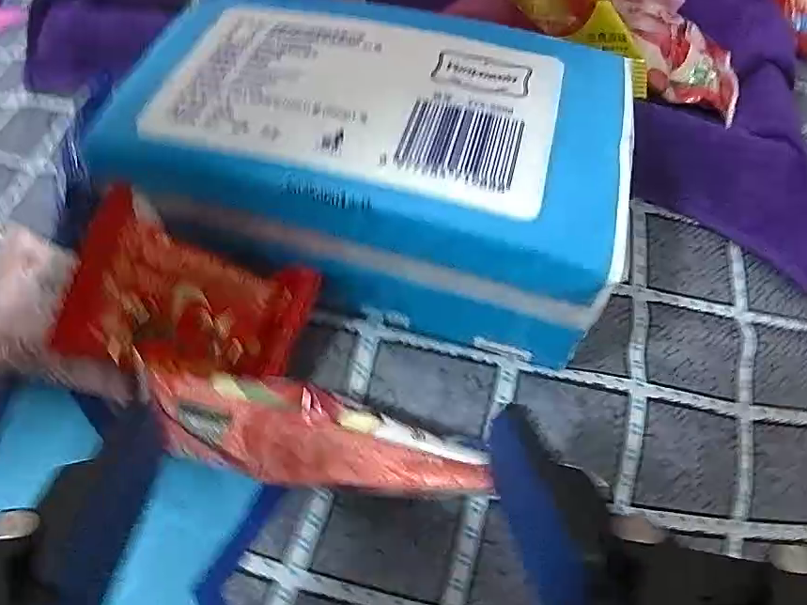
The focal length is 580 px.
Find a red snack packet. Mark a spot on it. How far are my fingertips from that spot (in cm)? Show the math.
Where the fingertips would meet: at (330, 420), depth: about 12.9 cm
Red snack packet: at (153, 298), depth: about 15.0 cm
Ahead = object depth - fingertip depth = 15.0 - 12.9 = 2.1 cm
Right of the fingertips: about -4.7 cm
Down from the fingertips: about -2.7 cm
Straight-line distance = sqrt(ahead^2 + right^2 + down^2) = sqrt(2.1^2 + (-4.7)^2 + (-2.7)^2) = 5.8 cm
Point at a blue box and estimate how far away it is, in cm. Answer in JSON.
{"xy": [445, 167], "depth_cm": 13.6}
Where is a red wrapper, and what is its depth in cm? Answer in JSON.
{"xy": [278, 429], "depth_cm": 13.8}
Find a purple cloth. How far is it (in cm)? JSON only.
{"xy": [743, 179], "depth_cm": 16.7}
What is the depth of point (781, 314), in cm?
16.2
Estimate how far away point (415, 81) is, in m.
0.154
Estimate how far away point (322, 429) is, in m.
0.136
